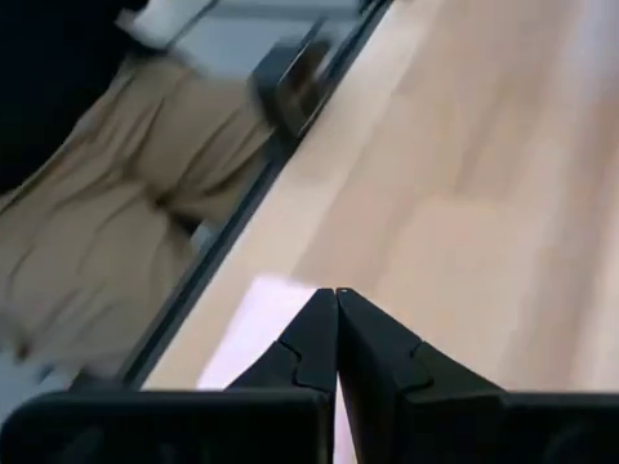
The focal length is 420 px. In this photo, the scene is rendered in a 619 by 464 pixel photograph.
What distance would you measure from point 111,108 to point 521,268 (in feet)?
2.06

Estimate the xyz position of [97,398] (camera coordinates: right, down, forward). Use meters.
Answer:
(-0.018, 0.014, 0.034)

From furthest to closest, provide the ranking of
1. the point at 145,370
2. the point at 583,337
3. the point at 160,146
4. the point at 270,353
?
1. the point at 160,146
2. the point at 145,370
3. the point at 583,337
4. the point at 270,353

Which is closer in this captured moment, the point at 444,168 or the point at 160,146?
the point at 444,168

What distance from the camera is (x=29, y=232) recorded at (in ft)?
1.73

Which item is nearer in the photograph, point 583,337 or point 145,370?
point 583,337

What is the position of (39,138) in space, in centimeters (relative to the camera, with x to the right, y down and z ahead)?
(-36.9, -12.7, 54.8)

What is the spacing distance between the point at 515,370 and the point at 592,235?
0.08m

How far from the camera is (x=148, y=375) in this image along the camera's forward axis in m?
0.21

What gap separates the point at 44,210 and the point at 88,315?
0.16 meters

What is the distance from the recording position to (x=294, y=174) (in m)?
0.27

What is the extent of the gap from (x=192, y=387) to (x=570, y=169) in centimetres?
23.2

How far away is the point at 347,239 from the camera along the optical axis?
237 millimetres

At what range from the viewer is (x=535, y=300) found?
197mm

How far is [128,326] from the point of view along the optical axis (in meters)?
0.50

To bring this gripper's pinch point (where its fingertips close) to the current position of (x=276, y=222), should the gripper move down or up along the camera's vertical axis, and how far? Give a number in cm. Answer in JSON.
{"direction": "up", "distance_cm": 2.5}

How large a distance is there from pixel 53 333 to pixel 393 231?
482mm

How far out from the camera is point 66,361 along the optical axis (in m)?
0.52

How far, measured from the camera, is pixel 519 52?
11.52 inches

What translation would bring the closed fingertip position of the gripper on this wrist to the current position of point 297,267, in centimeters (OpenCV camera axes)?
(-1.3, 0.1, 12.4)

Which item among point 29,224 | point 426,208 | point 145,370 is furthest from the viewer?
point 29,224

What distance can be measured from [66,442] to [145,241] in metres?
0.56

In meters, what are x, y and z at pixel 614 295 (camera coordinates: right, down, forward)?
(0.137, 0.029, 0.191)

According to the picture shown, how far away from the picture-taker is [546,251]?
20.9cm

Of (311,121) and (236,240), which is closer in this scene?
(236,240)

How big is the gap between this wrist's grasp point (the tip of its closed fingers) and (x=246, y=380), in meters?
0.05

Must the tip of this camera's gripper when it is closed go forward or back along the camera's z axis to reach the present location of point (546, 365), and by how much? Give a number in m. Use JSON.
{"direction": "forward", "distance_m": 0.071}
